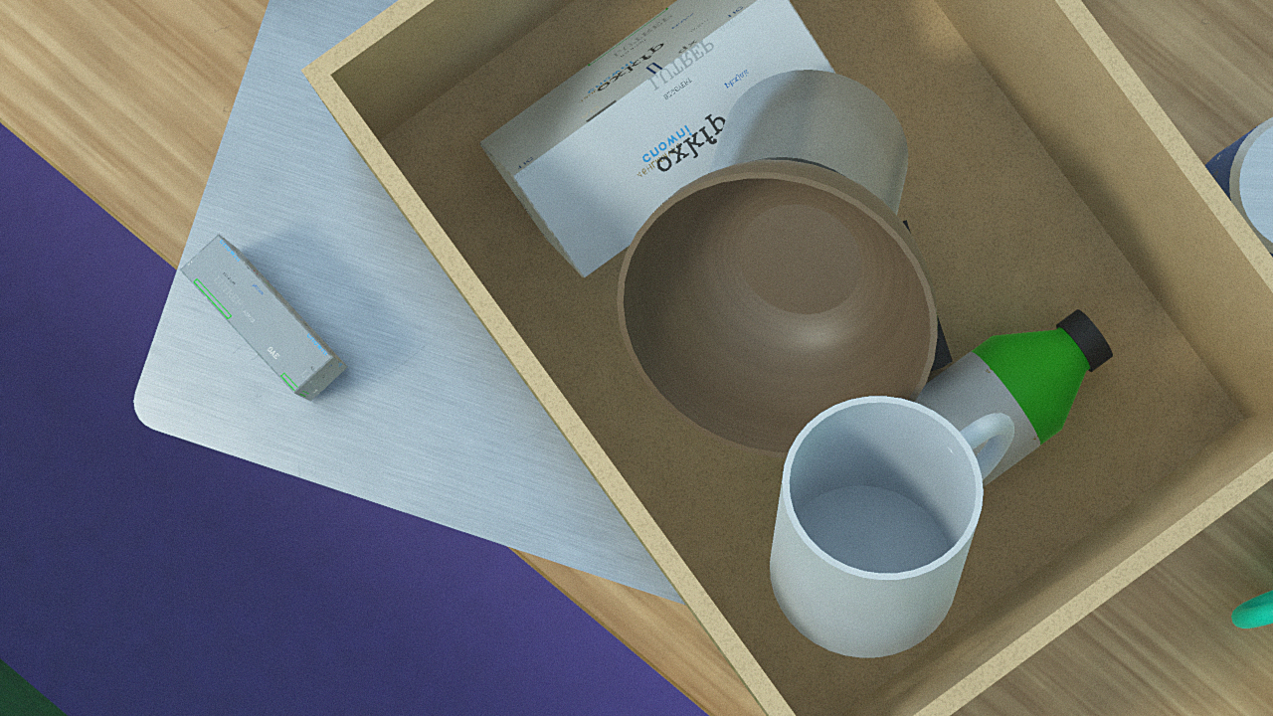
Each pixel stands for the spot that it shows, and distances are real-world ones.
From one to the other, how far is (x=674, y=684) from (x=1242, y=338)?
34.1 cm

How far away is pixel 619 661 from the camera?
89.12 inches

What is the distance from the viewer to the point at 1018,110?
1.49 meters

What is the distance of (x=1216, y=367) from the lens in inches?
57.81

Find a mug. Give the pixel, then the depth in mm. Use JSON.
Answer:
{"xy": [878, 518], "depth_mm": 1338}

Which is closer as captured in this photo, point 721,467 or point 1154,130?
point 1154,130

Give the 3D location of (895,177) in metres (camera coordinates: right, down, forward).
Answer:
(0.122, -0.085, 1.351)

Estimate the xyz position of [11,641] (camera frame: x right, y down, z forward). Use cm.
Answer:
(-49.3, 22.4, 226.4)

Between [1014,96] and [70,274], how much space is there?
3.389ft

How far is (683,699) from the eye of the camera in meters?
2.26

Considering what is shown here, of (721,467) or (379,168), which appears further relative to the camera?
(721,467)

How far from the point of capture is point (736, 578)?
1481 millimetres

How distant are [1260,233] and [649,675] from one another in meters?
0.97

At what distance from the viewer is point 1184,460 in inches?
58.49

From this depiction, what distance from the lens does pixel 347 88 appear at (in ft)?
4.36

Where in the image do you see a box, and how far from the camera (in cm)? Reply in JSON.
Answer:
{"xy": [264, 318], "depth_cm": 141.8}

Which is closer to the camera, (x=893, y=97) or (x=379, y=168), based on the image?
(x=379, y=168)

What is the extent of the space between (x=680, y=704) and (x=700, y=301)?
3.152ft

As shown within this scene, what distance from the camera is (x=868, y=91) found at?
1367 mm
